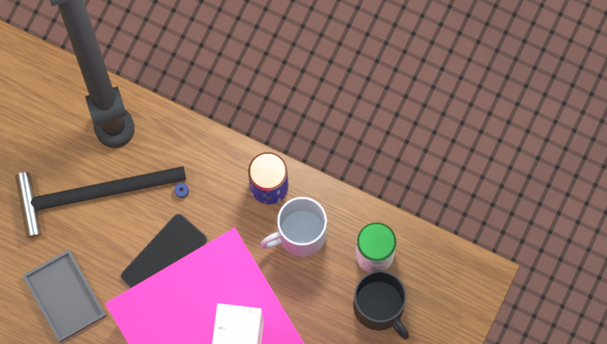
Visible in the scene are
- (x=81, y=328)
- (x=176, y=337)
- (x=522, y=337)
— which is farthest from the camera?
(x=522, y=337)

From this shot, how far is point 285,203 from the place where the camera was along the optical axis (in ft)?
11.727

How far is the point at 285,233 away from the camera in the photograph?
12.032ft

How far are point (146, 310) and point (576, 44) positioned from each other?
154.9 cm

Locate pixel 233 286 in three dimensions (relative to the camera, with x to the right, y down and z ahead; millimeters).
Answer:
(-112, 183, 3419)

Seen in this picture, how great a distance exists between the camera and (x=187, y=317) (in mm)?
3409

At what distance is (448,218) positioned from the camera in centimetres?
453.4

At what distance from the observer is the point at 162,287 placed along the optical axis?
3.420 metres

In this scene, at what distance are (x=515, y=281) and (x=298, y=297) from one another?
96.9 centimetres

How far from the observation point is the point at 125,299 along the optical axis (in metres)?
3.416

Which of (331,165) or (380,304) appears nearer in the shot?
(380,304)

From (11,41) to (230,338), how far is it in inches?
31.67

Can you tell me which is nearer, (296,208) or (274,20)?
(296,208)

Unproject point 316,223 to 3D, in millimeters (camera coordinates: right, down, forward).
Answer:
(23, 88, 3671)

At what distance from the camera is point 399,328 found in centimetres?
355.1

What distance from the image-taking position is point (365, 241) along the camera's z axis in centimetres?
354.4

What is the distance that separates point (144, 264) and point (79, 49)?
1.503 ft
